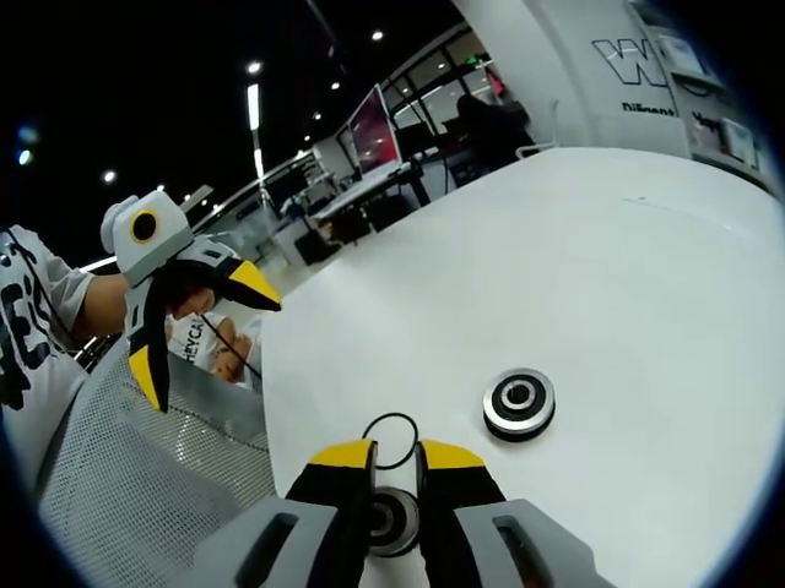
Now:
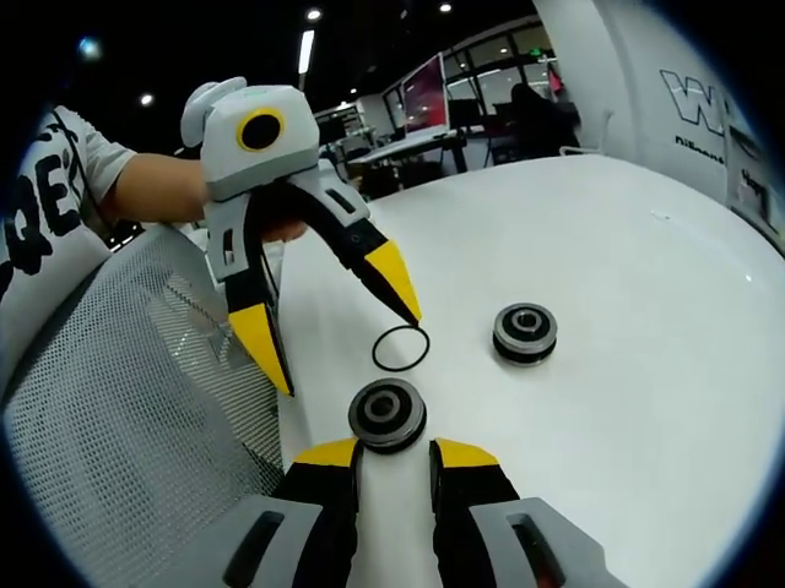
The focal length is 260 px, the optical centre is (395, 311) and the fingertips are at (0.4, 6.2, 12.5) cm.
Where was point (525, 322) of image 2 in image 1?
[516, 399]
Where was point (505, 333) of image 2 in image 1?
[497, 414]
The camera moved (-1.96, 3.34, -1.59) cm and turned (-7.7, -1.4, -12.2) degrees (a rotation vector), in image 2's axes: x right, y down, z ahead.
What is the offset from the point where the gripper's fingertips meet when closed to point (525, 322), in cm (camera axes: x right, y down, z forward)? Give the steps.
In image 1: (516, 399)
Lens distortion: too large to triangulate
Estimated depth ≈ 14.6 cm
Right of the camera ≈ 8.0 cm
Down from the camera ≈ 0.7 cm
From the fingertips = (right, down, depth) - fingertips = (8.0, 0.7, 14.6) - (0.4, 6.2, 12.5) = (7.6, -5.5, 2.1) cm
If I closed now, would that point be between the fingertips? no
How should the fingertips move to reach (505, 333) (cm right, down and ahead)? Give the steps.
In image 1: (497, 414)
Lens distortion: too large to triangulate
Estimated depth ≈ 14.4 cm
Right of the camera ≈ 6.5 cm
Down from the camera ≈ 1.3 cm
From the fingertips = (right, down, depth) - fingertips = (6.5, 1.3, 14.4) - (0.4, 6.2, 12.5) = (6.1, -4.9, 1.9) cm
If I closed now, would that point be between the fingertips? no
